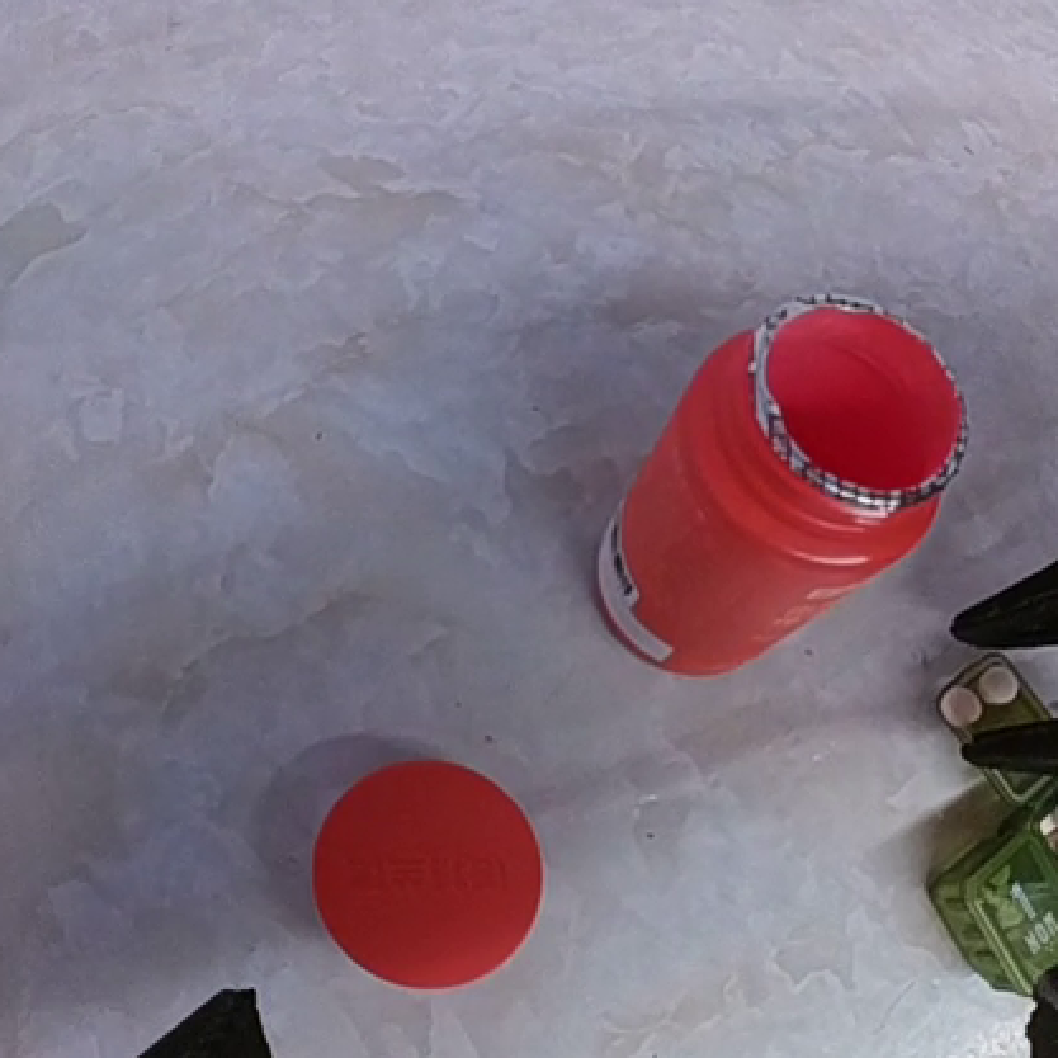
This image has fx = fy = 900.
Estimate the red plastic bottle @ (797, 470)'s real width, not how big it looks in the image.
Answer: 49 mm
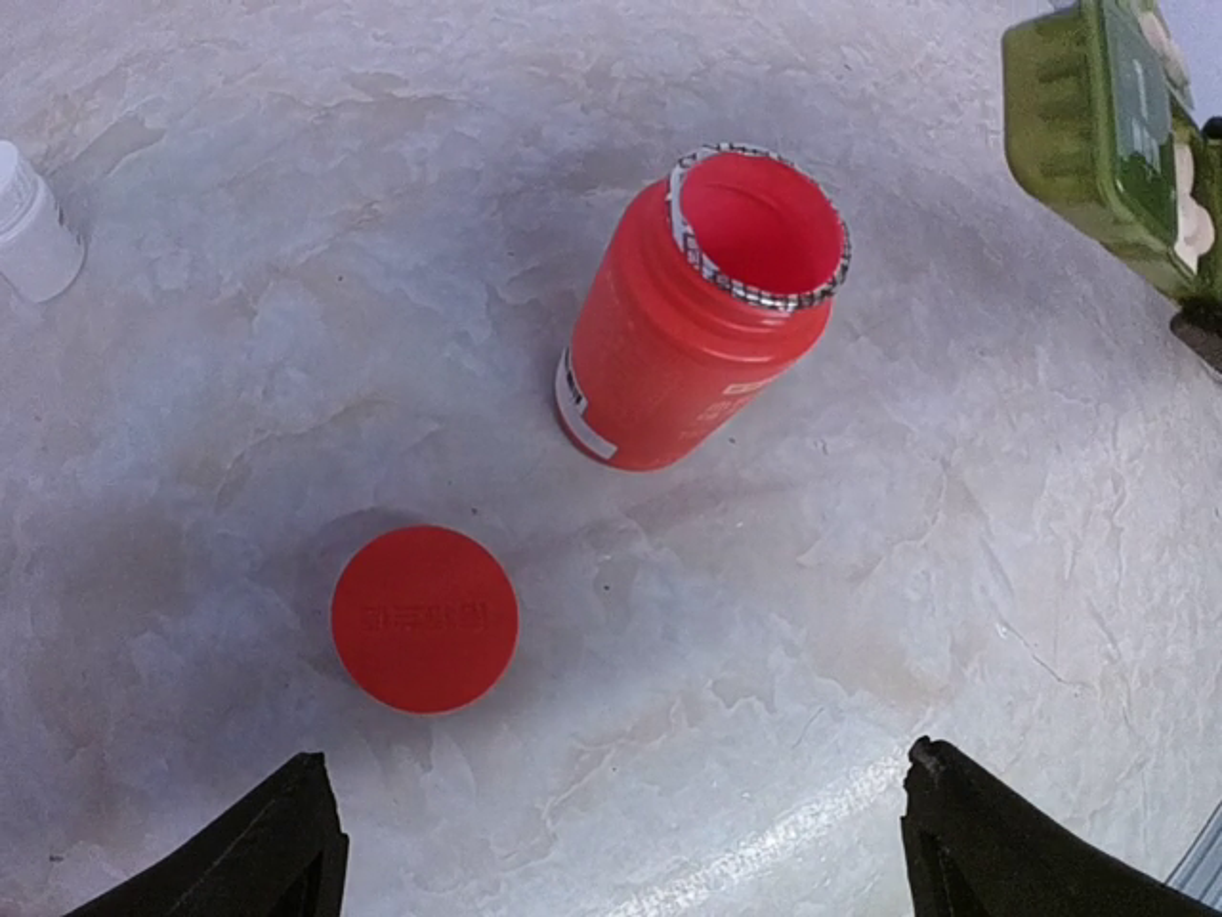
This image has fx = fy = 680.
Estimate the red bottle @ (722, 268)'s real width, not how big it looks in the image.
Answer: 49 mm
